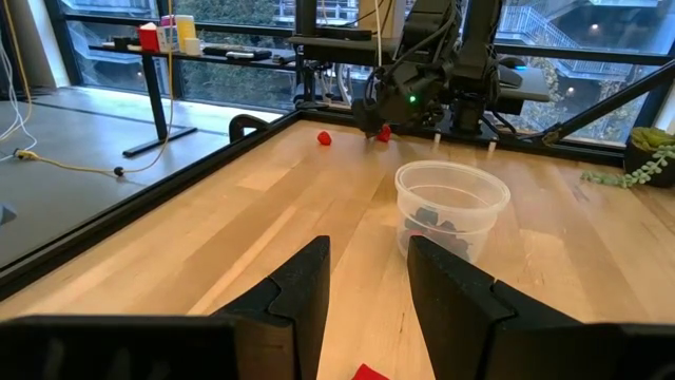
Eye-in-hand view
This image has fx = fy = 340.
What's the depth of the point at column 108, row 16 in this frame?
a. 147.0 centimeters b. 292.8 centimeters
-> b
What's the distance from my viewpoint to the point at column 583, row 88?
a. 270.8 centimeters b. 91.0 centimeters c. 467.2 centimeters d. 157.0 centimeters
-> a
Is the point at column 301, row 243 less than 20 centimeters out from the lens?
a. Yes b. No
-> b
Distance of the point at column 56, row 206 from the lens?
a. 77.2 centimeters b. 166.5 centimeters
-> b
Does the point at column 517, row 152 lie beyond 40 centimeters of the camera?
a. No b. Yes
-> b
